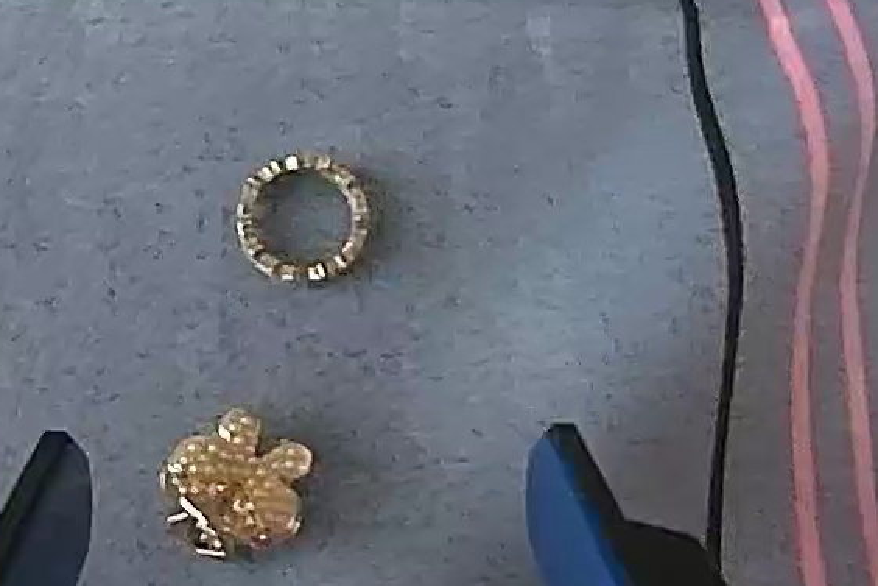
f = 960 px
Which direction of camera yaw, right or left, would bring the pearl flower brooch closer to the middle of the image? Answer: left
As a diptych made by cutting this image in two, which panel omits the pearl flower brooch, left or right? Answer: right
